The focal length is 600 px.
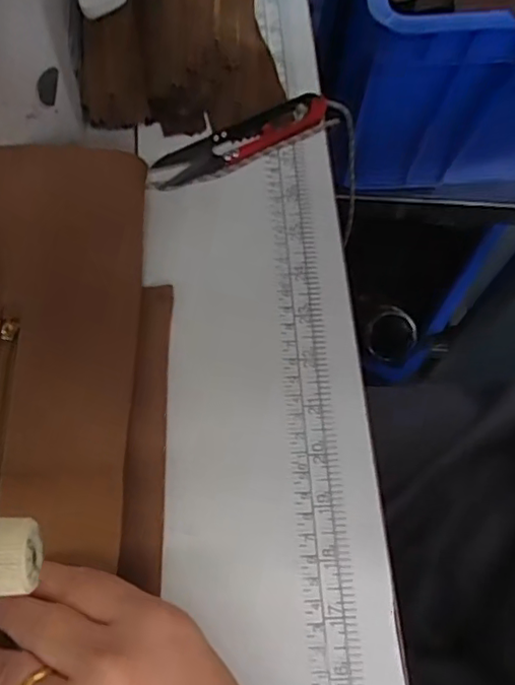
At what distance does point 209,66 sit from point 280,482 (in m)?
0.248

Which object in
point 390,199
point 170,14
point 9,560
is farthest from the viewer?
point 390,199

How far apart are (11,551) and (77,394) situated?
0.524 ft

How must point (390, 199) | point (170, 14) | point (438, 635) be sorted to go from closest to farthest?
point (170, 14) → point (438, 635) → point (390, 199)

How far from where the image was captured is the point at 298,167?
37.0cm

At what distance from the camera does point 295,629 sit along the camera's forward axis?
254mm

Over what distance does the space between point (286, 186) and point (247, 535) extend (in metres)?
0.200

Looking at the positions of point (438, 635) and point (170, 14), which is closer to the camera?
point (170, 14)

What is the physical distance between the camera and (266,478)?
0.940 ft

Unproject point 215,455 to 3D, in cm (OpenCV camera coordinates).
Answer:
(-2.1, 5.6, 29.0)

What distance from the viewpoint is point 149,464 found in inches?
11.14

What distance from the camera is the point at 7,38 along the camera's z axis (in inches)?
11.12

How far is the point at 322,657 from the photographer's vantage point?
25.0 cm

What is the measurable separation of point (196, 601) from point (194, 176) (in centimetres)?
23.4

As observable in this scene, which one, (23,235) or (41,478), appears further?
(23,235)

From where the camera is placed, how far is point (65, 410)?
28.8 cm

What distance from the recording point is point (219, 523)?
27.4 cm

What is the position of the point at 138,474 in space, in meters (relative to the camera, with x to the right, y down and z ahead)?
(-0.057, 0.064, 0.278)

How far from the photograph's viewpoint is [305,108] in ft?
1.230

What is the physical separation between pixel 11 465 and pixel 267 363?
0.137 m

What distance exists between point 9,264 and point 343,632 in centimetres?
24.8

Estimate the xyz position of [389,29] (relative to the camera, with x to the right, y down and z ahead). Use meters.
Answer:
(0.099, -0.237, 0.528)

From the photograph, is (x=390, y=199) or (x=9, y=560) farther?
(x=390, y=199)
